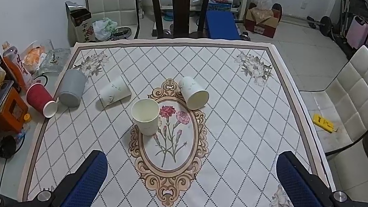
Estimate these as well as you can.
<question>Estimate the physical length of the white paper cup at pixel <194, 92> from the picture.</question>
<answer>The longest side of the white paper cup at pixel <194, 92> is approximately 10.8 centimetres.</answer>
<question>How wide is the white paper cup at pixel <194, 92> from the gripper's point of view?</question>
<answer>The real-world width of the white paper cup at pixel <194, 92> is close to 6.4 centimetres.</answer>
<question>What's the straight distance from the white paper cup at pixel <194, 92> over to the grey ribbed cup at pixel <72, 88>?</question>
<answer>distance from the white paper cup at pixel <194, 92> to the grey ribbed cup at pixel <72, 88> is roughly 38.3 centimetres</answer>
